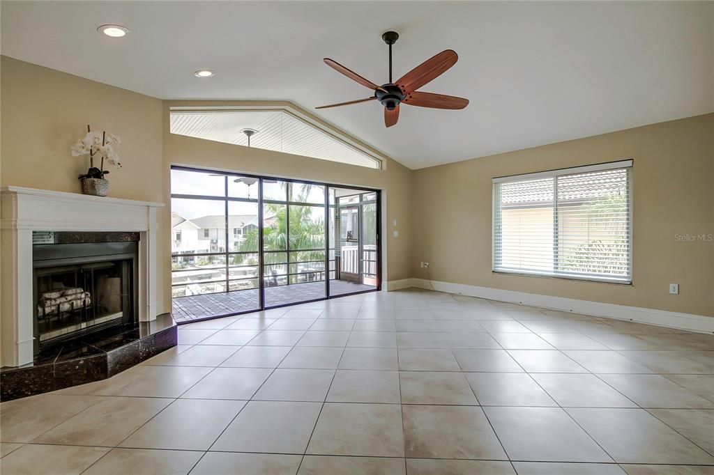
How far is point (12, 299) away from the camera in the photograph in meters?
2.48

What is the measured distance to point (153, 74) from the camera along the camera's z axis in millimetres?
3326

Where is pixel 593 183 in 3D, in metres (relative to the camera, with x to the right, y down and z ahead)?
(3.41, -0.78, 4.68)

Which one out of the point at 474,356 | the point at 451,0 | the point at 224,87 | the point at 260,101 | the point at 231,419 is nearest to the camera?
the point at 231,419

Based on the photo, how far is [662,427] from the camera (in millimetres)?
2023

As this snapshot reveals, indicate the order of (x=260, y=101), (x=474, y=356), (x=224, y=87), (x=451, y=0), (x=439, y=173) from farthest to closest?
(x=439, y=173) → (x=260, y=101) → (x=224, y=87) → (x=474, y=356) → (x=451, y=0)

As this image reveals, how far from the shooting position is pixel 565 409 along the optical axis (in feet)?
7.29

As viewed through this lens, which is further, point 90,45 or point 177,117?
point 177,117

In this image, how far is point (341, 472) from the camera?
166 cm

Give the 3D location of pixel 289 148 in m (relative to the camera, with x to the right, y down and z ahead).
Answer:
(-1.09, -1.44, 5.21)

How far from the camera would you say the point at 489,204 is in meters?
5.80

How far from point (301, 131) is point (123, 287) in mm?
3354

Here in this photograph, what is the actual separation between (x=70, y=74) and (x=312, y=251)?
373 cm

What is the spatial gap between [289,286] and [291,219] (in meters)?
1.41

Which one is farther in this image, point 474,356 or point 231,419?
point 474,356

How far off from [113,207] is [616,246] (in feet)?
20.2

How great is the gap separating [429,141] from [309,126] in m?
2.06

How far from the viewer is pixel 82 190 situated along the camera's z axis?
3.15 metres

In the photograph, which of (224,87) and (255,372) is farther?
(224,87)

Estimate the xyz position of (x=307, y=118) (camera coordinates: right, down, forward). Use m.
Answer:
(-0.81, -1.95, 5.30)

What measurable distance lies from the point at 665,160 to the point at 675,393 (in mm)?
3070

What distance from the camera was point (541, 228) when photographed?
17.3ft

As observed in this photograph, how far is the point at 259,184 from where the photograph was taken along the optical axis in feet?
16.5
